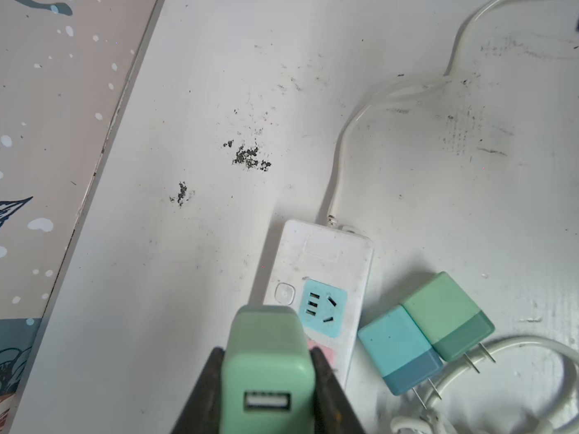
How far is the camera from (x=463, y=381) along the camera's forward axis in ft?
0.733

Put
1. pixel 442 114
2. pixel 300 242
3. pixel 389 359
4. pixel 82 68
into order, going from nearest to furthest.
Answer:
pixel 389 359 → pixel 300 242 → pixel 442 114 → pixel 82 68

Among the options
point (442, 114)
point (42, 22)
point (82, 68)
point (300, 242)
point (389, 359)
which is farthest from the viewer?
point (82, 68)

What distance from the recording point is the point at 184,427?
0.063 m

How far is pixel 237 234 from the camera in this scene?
29.4 centimetres

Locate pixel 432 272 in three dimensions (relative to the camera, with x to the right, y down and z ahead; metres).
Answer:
(0.117, 0.042, 0.244)

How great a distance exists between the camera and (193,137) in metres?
0.338

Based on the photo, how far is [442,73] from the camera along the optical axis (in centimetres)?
27.9

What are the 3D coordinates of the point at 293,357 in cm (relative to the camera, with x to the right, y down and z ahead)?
(0.1, 3.5, 7.6)

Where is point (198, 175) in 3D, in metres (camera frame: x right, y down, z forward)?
(-0.111, -0.047, 0.323)

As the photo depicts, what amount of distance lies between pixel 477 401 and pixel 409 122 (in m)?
0.218

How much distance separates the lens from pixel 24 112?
30.4 centimetres

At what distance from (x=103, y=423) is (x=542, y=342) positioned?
39.3 cm

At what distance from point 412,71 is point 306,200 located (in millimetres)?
164

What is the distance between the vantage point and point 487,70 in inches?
10.62

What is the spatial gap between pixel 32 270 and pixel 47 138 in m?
0.164

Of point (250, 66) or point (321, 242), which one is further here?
point (250, 66)

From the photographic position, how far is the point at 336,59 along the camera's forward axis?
12.29 inches

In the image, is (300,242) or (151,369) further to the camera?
(151,369)

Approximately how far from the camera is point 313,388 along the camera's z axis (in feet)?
0.252

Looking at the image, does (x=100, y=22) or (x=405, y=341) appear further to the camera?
(x=100, y=22)

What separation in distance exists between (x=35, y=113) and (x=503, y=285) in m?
0.517

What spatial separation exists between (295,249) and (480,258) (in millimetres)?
148
